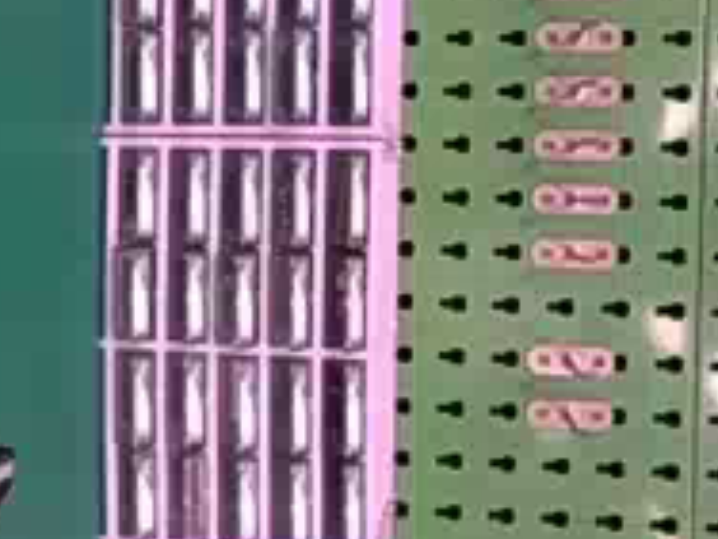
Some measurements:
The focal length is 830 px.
Looking at this photo, what's the depth of pixel (x=593, y=433)?
(A) 39.0 cm
(B) 76.4 cm
(C) 149.7 cm
Answer: B
is pixel (x=208, y=143) further away than 40 cm from cam
(A) No
(B) Yes
Answer: B
Could you check which is nearer to the camera, pixel (x=391, y=445) or pixel (x=299, y=70)?
(A) pixel (x=299, y=70)
(B) pixel (x=391, y=445)
Answer: A
